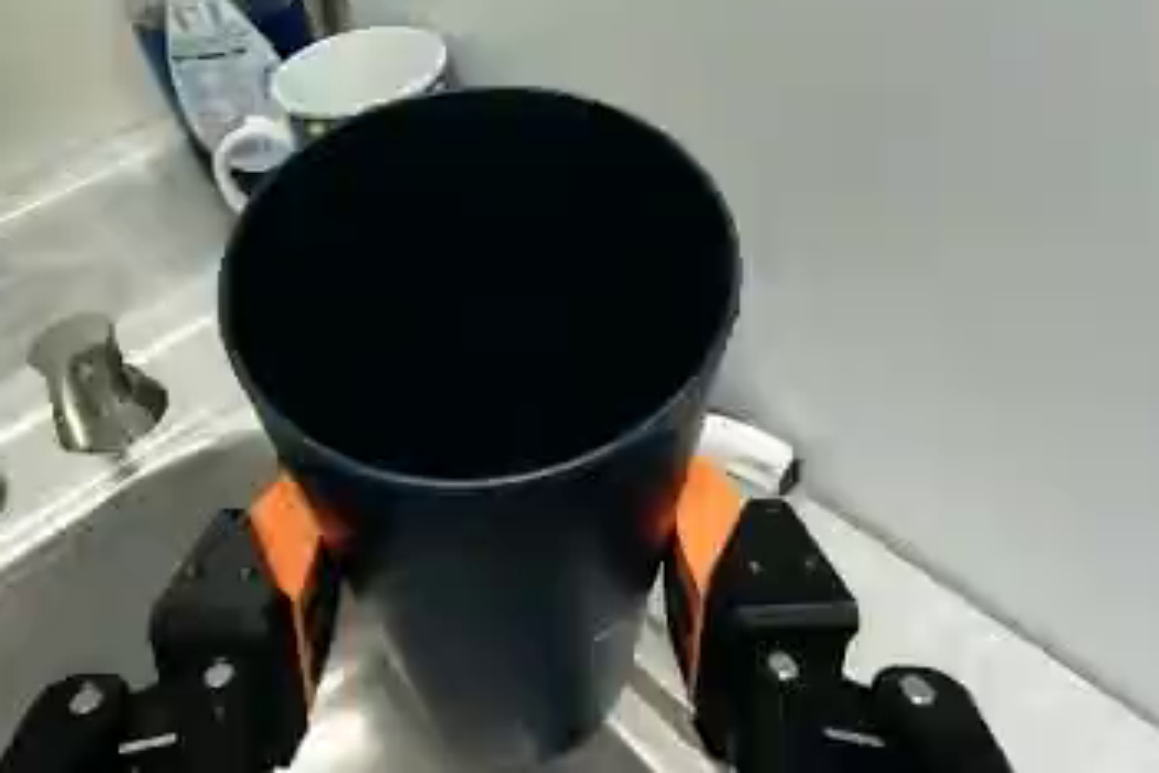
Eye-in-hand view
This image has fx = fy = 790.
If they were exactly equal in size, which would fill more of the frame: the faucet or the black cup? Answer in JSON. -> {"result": "the black cup"}
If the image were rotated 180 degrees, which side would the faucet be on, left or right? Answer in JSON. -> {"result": "right"}
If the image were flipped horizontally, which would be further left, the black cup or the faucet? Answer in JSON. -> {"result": "the black cup"}
